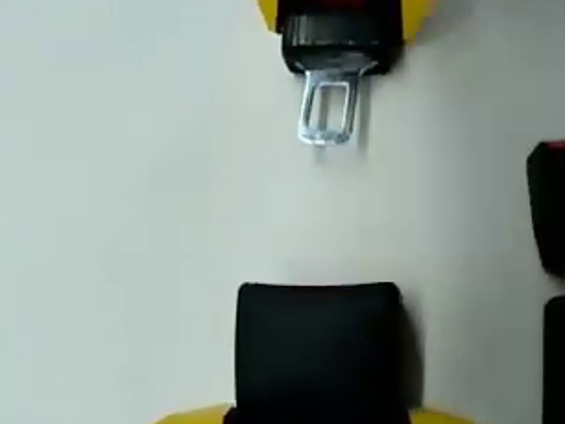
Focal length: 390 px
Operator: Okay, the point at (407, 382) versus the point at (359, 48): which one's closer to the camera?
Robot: The point at (407, 382).
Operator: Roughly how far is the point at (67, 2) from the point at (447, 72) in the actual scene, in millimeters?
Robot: 324 mm.
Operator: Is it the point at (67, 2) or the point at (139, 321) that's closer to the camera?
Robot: The point at (139, 321).
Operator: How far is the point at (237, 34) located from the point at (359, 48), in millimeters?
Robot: 76 mm.
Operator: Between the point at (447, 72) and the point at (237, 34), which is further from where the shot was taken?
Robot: The point at (237, 34).
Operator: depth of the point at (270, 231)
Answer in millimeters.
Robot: 155 mm.
